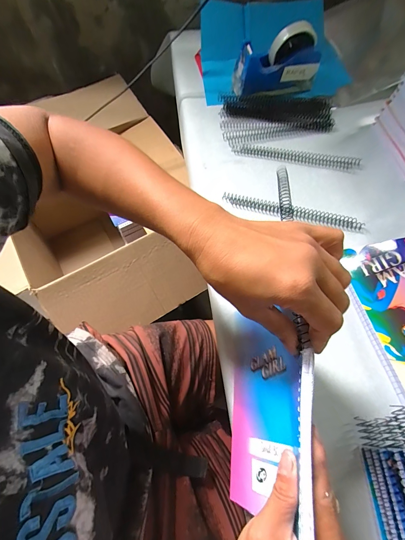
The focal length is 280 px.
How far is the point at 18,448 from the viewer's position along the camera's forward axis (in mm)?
180

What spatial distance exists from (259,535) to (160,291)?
17.41 inches

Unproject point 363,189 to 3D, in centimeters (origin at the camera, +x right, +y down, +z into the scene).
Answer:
(27.6, -13.8, 47.2)

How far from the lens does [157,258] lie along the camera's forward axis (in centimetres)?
58.6

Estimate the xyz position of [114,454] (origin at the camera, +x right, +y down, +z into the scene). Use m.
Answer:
(-0.093, 0.195, 0.292)

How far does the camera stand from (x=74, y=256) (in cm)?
91.1

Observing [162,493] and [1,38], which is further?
[1,38]

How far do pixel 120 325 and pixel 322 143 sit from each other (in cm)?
52.7

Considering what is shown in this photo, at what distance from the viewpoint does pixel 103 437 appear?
0.276 meters

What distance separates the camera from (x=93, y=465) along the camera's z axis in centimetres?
25.6

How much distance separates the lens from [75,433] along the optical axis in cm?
23.8

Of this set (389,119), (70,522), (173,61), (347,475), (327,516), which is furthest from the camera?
(173,61)

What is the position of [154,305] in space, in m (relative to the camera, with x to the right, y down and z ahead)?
(-0.102, 0.076, 0.583)

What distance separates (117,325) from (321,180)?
0.475 meters

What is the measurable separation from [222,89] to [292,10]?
233 mm

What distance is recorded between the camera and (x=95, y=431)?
265 millimetres

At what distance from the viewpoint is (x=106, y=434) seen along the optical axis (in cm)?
28.0

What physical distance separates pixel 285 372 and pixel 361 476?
16.5 cm

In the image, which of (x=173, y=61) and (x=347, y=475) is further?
(x=173, y=61)

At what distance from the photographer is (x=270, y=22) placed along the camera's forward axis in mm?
584

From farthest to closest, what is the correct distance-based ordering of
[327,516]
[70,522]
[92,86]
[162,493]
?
[92,86]
[162,493]
[70,522]
[327,516]

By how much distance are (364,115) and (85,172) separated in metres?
0.565

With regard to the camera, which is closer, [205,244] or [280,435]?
[205,244]
